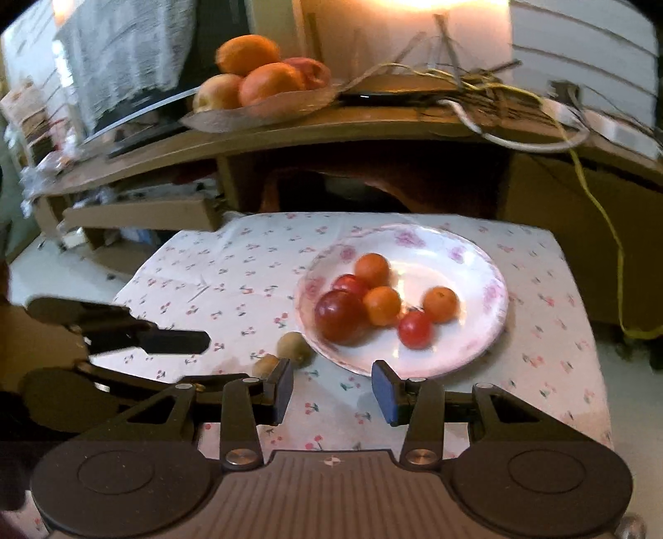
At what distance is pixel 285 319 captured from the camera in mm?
298

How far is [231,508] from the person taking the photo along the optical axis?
0.134 ft

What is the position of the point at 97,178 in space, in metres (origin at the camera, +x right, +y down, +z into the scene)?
(-0.471, -0.227, 0.449)

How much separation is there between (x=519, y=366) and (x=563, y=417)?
0.06m

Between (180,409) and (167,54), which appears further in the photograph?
(167,54)

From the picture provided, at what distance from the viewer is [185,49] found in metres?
0.46

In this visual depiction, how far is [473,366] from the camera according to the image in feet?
0.73

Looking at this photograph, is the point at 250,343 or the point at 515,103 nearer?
the point at 250,343

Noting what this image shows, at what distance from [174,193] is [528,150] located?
54.5 centimetres

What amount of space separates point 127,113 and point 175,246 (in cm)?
55.8

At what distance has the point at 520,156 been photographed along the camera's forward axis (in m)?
0.29

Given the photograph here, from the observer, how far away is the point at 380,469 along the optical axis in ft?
0.17

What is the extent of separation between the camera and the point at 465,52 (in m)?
0.47

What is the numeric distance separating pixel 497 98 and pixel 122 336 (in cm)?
52.2

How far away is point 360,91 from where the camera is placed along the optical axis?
15.77 inches

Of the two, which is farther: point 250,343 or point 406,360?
point 250,343

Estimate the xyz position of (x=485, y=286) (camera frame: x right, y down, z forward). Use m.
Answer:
(0.136, -0.005, 0.251)

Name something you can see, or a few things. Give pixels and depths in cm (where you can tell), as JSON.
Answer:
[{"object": "yellow cable", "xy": [620, 267]}, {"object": "white flowered plate", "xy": [477, 265], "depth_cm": 26.7}]
